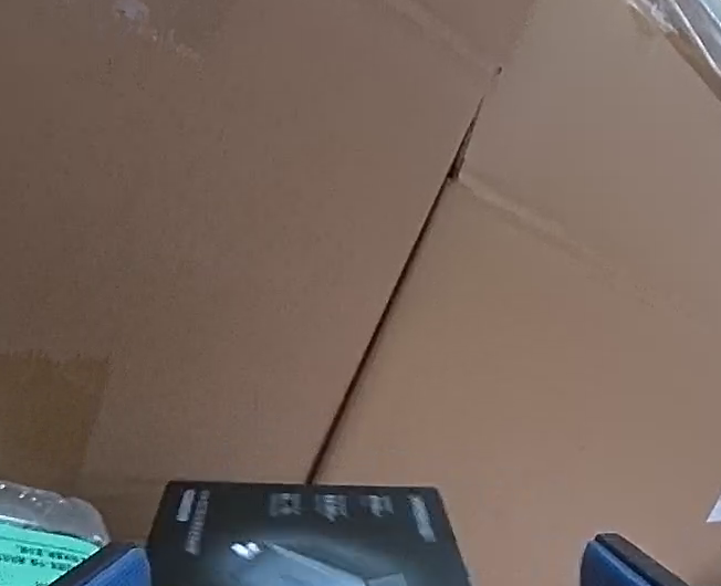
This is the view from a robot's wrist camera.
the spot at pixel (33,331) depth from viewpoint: 10.4 inches
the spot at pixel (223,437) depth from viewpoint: 13.5 inches
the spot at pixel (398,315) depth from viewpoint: 15.0 inches
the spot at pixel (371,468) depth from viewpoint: 16.3 inches
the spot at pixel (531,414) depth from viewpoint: 19.2 inches
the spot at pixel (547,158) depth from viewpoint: 16.0 inches
